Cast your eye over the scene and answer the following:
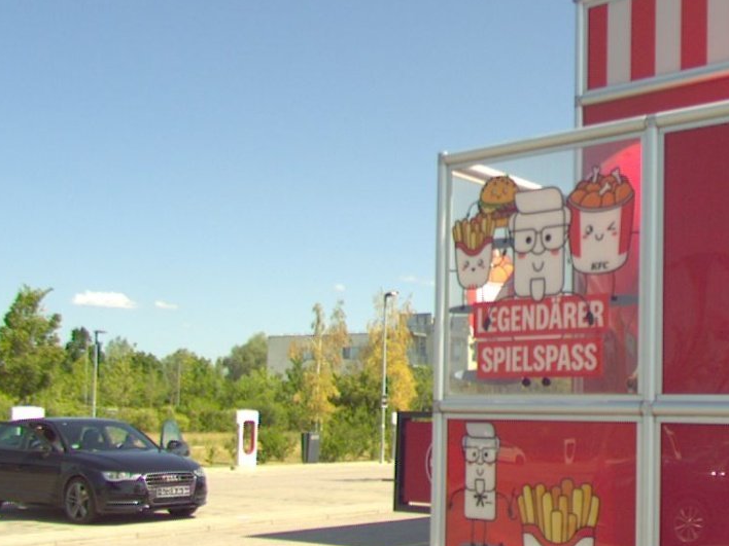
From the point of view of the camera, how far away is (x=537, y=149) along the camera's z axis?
4768mm

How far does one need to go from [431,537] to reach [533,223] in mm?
8081

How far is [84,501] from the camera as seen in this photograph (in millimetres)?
14319

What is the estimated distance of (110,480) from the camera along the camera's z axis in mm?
14289

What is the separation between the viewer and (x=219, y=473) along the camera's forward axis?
3245cm

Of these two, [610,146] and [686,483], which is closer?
[686,483]

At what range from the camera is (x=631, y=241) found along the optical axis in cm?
436

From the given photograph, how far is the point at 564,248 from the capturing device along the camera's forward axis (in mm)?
4621

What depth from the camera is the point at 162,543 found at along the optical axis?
1212 centimetres

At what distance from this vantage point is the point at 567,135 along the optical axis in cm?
464

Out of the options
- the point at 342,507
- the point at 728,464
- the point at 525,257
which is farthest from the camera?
the point at 342,507

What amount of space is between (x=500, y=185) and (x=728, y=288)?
50.2 inches

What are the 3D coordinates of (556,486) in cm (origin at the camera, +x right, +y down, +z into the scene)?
(86, 92, 446)

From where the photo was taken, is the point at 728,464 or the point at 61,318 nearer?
the point at 728,464

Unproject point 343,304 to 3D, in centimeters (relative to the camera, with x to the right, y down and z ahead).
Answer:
(-113, 199, 6603)

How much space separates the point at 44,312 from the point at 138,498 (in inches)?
1018

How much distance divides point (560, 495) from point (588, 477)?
16cm

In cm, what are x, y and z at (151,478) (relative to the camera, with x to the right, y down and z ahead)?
(-281, 271, 1428)

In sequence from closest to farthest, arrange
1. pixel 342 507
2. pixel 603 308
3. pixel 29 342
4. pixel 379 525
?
pixel 603 308 → pixel 379 525 → pixel 342 507 → pixel 29 342

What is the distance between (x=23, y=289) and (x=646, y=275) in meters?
36.4

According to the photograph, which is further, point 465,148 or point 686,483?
point 465,148

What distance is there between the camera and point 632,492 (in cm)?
417

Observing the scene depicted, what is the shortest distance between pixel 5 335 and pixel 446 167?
35.0 m
